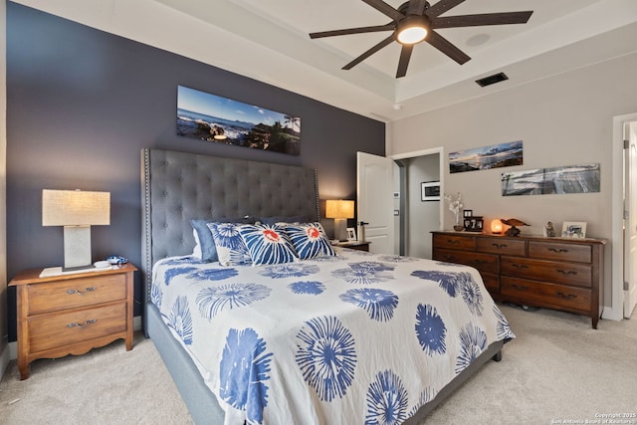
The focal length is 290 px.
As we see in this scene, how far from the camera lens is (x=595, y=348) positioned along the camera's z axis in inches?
94.4

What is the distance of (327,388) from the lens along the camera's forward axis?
115 centimetres

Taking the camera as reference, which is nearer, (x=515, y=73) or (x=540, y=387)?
(x=540, y=387)

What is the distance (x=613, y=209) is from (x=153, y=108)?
186 inches

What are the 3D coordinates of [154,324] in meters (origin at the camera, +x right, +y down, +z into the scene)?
(-1.27, 0.87, 2.28)

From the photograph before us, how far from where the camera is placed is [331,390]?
3.79 ft

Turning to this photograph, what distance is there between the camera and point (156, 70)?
113 inches

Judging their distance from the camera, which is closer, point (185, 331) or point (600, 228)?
point (185, 331)

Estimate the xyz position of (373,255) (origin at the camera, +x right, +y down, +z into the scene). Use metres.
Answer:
(0.52, 0.40, 2.77)

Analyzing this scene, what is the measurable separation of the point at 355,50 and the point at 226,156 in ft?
6.41

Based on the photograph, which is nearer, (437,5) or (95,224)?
(437,5)

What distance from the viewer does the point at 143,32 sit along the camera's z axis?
261 cm

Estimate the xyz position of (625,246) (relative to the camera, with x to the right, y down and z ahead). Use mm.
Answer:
(3186, 351, 3059)

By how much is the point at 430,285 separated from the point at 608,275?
2.74 m

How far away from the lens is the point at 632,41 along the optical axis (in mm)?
2729

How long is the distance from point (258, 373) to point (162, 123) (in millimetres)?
2727

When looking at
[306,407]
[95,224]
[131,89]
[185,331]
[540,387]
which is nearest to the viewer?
[306,407]

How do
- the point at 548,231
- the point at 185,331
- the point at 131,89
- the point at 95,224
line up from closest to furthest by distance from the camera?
the point at 185,331 → the point at 95,224 → the point at 131,89 → the point at 548,231

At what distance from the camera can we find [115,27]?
255 cm

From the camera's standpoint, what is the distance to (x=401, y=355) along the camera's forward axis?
4.67ft

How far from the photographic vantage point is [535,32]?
9.83ft

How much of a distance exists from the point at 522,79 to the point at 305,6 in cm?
269

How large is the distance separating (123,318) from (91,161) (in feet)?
4.49
